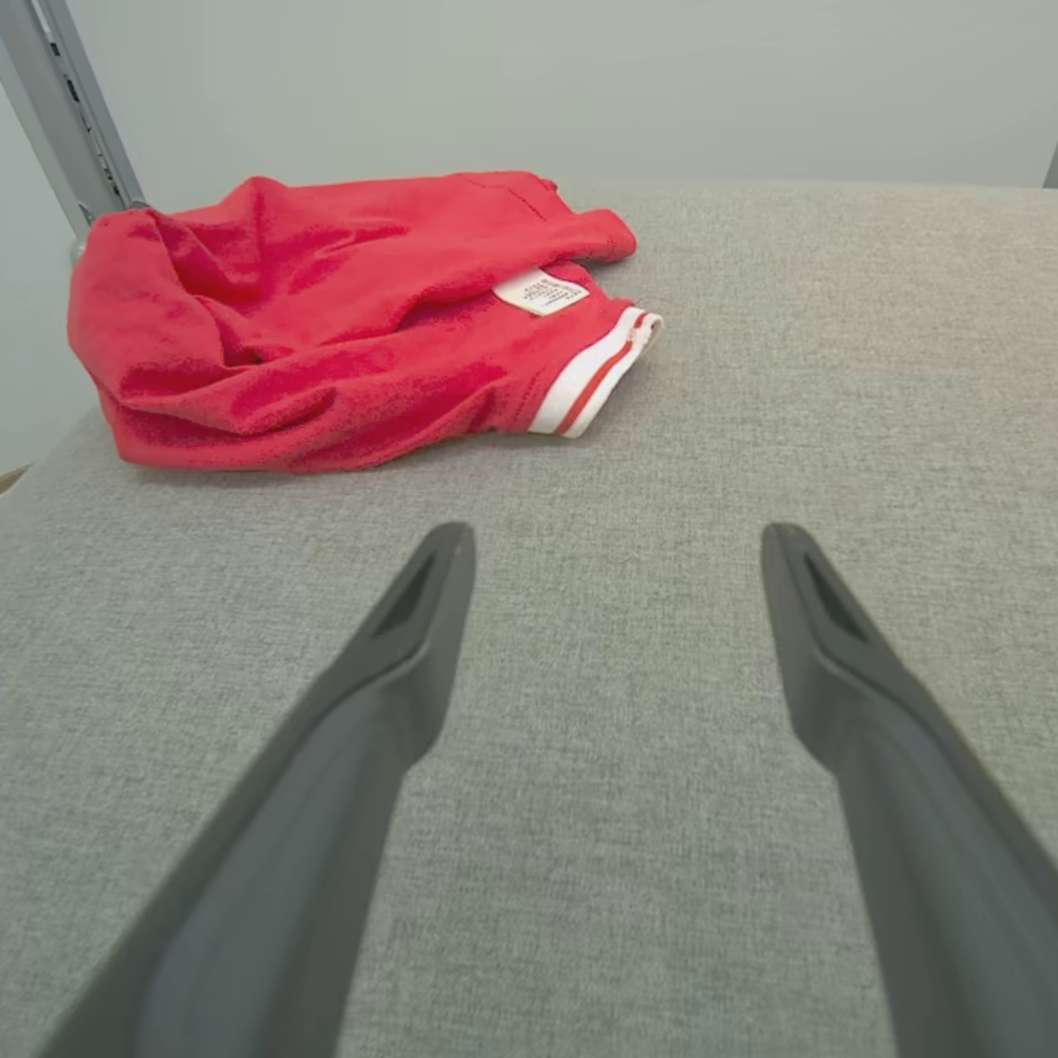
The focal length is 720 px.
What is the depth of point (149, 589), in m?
0.214
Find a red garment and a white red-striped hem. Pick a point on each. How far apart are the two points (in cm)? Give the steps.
Red garment: at (297, 335), depth ≈ 26.8 cm
White red-striped hem: at (598, 365), depth ≈ 24.0 cm
Gap in the image plane ≈ 11.4 cm
Depth gap = 26.8 - 24.0 = 2.8 cm
Distance = √(gap in the image plane² + depth gap²) = √(11.4² + 2.8²) = 11.7 cm
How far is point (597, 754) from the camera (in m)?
0.173
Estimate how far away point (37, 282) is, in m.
0.642
